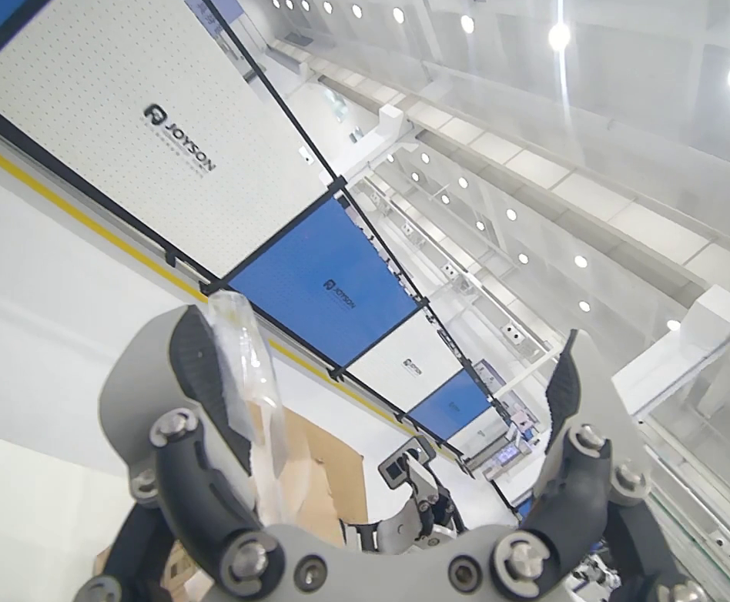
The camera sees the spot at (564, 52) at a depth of 8.07 m.
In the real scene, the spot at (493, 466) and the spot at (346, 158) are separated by 9.96 m, point to point.
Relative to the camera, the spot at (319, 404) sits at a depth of 2.75 m.
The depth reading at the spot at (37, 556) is 0.34 m.
